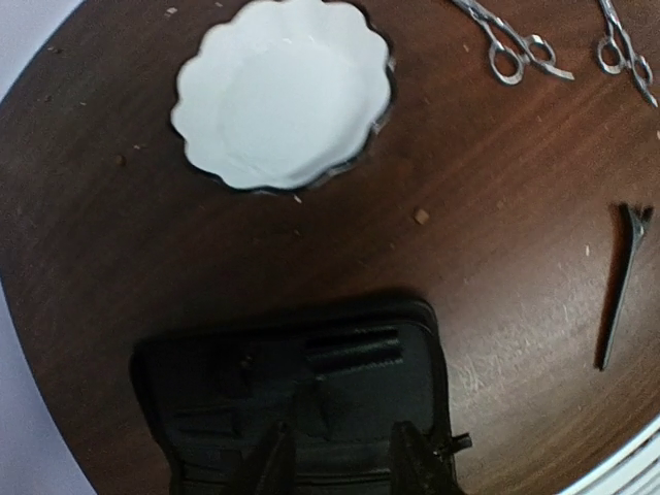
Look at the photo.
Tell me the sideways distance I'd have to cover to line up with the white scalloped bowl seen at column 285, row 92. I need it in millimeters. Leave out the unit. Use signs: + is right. -38
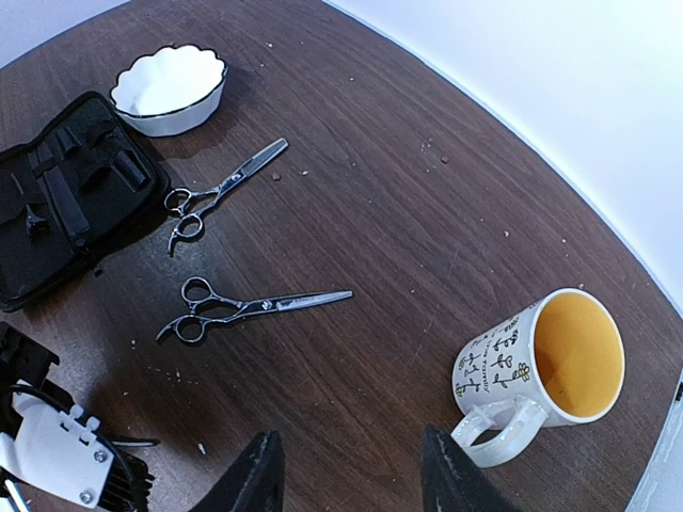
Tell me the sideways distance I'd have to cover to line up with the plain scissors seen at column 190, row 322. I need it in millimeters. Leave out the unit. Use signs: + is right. -132
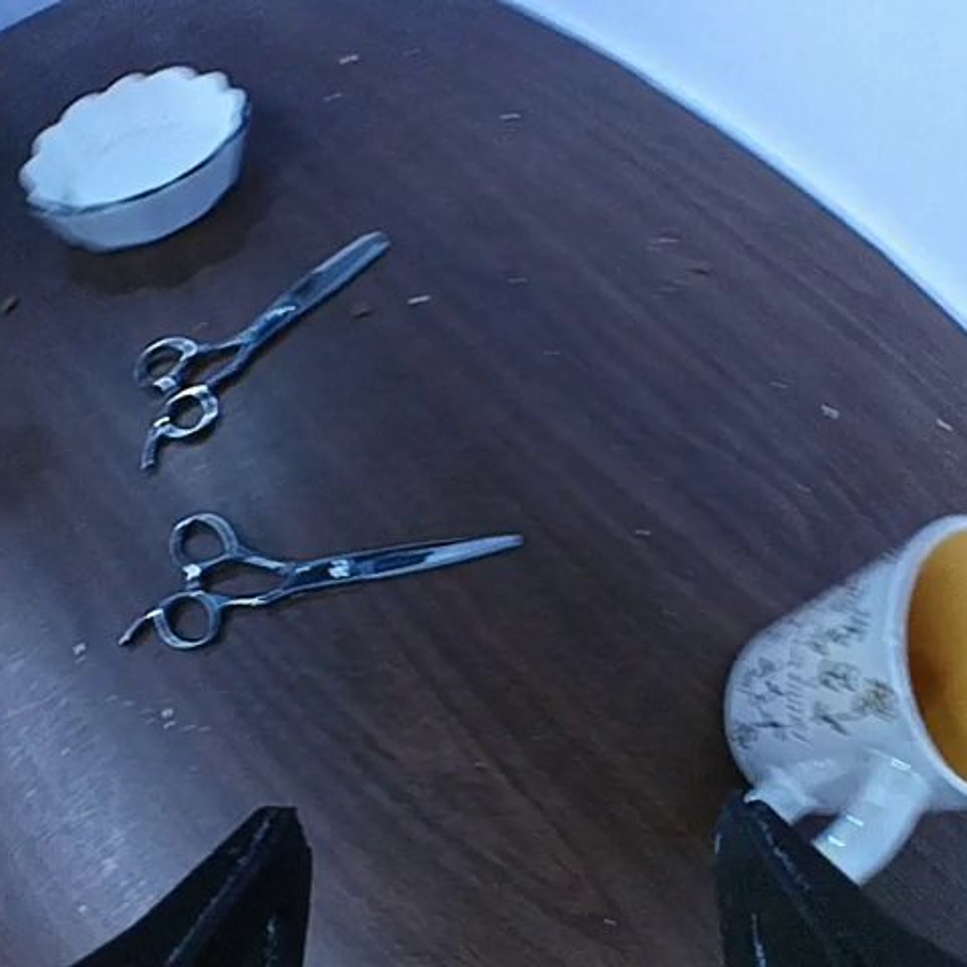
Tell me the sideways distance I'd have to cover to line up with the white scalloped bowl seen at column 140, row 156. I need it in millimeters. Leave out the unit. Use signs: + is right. -230
